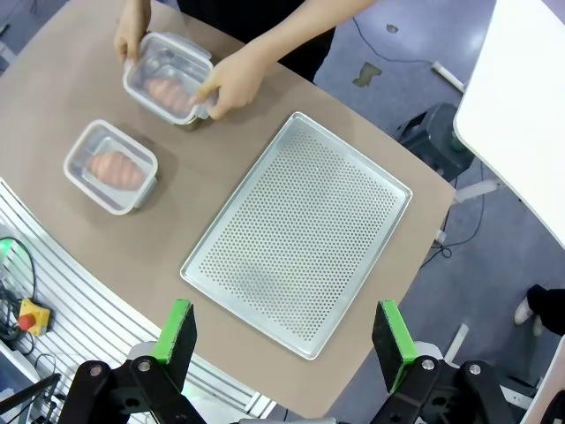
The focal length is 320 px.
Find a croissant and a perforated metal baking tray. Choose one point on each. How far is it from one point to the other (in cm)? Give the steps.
Croissant: at (112, 168), depth ≈ 54.8 cm
Perforated metal baking tray: at (287, 253), depth ≈ 60.6 cm
Difference across the image ≈ 37.3 cm
Depth difference = 60.6 − 54.8 = 5.8 cm
Total distance = √(difference across the image² + depth difference²) = √(37.3² + 5.8²) = 37.7 cm
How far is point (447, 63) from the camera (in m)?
1.784
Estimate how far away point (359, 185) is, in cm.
64.0
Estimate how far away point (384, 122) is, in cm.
166.4
